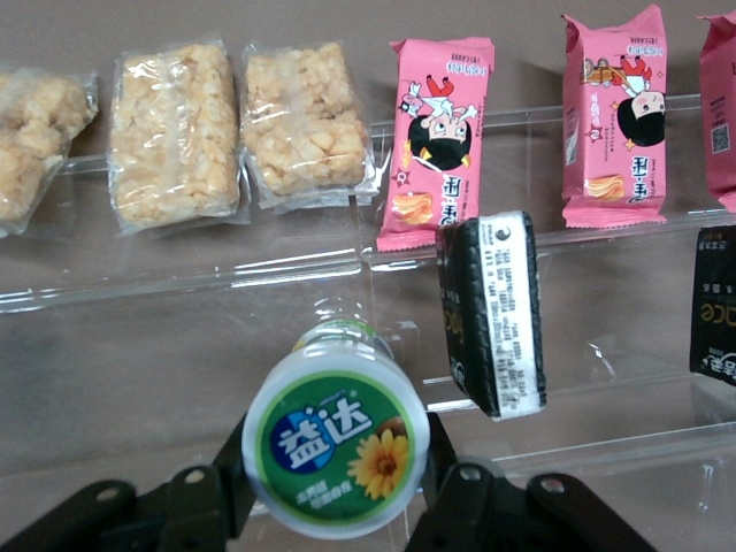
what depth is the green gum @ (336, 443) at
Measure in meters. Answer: Close to 0.121 m.
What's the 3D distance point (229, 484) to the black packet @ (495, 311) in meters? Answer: Roughly 0.102 m.
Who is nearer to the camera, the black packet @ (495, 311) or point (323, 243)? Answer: It's the black packet @ (495, 311).
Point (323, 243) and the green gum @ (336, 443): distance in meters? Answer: It's about 0.183 m.
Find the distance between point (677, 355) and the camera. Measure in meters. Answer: Maybe 0.312 m.
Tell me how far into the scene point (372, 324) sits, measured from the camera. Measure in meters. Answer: 0.294 m from the camera.
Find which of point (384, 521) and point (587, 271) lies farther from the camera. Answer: That would be point (587, 271).
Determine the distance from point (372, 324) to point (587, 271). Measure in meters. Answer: Roughly 0.154 m.
